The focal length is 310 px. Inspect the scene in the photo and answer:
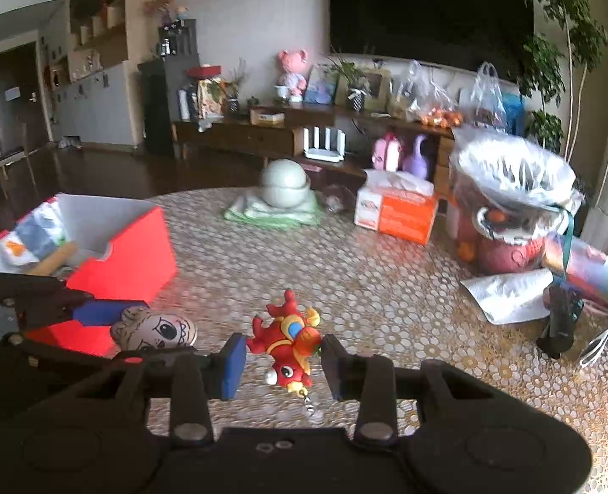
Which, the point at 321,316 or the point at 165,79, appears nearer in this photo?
the point at 321,316

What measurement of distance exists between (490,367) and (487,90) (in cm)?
155.6

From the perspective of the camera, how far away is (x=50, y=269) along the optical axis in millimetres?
364

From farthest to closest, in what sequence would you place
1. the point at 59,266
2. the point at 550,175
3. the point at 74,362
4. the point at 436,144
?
the point at 436,144, the point at 59,266, the point at 550,175, the point at 74,362

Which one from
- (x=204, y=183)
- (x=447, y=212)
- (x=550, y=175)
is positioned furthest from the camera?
(x=204, y=183)

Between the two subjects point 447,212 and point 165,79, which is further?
point 165,79

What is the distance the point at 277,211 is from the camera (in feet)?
1.856

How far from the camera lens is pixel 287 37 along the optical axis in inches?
72.25

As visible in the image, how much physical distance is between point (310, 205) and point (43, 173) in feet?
12.196

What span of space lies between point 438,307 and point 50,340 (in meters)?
0.455

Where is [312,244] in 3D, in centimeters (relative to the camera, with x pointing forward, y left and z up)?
(49.9, -1.3, 0.4)

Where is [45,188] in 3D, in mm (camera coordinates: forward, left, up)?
(2266, 2488, 627)

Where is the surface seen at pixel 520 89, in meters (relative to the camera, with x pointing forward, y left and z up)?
(1.152, -1.087, 0.798)

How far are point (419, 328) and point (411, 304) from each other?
1.61 inches

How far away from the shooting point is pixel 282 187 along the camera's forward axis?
1.786 ft

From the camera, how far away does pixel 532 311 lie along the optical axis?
13.93 inches

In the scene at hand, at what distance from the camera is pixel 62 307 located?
0.151 meters

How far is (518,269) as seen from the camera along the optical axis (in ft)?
1.300

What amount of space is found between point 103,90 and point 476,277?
12.119 feet

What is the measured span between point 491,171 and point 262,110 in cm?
178.4

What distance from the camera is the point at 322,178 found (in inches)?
79.42

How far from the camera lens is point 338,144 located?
187.7 cm
